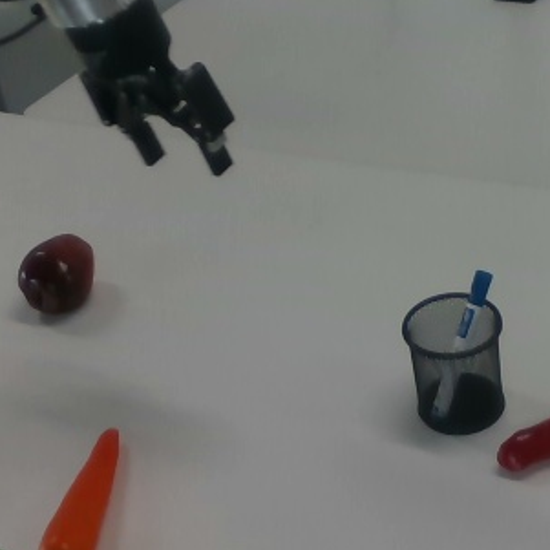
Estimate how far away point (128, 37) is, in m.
0.885
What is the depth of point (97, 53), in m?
0.889
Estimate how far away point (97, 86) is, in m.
0.975
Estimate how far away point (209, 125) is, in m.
0.910
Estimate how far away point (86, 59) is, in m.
0.901
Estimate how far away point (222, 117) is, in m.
0.922
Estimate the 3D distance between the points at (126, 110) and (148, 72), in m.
0.062
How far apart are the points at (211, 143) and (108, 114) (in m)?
0.119
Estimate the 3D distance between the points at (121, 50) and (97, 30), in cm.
2.4
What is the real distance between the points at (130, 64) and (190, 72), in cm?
4.9
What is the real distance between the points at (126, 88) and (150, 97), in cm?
3.2
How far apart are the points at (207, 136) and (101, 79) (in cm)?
9.7
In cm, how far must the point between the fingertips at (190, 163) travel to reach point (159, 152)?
4.5
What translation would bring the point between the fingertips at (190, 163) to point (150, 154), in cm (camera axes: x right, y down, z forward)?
-4.0, -0.9, 2.0
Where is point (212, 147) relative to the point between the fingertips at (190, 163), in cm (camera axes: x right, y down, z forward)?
2.7, -1.1, -5.6
